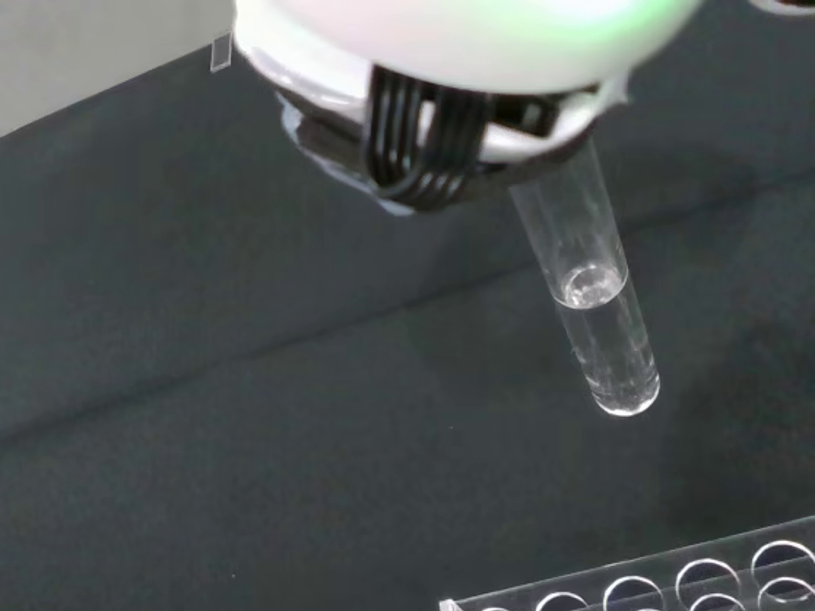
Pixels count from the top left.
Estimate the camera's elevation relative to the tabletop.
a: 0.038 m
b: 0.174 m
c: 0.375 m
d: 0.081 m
c
